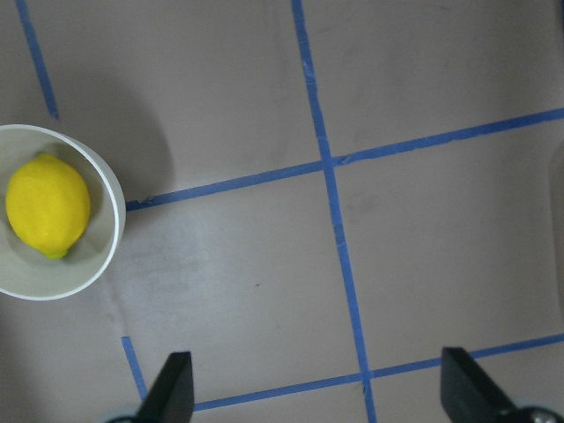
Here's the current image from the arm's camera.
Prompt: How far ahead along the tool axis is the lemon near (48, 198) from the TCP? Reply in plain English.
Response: The forward offset of the lemon near (48, 198) from the gripper's fingertips along the approach axis is 19.4 cm.

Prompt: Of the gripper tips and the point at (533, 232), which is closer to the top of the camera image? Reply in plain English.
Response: The point at (533, 232) is closer to the top edge than the gripper tips.

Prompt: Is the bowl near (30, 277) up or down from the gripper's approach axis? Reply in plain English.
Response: In the end effector's frame, the vertical direction toward the bowl near (30, 277) is down.

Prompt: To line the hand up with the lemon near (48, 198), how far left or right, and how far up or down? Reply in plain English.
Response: Depth aside, aligning with the lemon near (48, 198) needs a move of 21.4 cm to the left and 4.7 cm up.

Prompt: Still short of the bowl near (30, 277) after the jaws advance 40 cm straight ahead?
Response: No

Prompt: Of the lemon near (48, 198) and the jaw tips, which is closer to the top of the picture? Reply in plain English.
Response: The lemon near (48, 198) is closer to the top edge than the jaw tips.

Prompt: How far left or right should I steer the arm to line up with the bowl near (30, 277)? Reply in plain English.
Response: The lateral shift required before the jaws line up with the bowl near (30, 277) is 24.4 cm to the left.

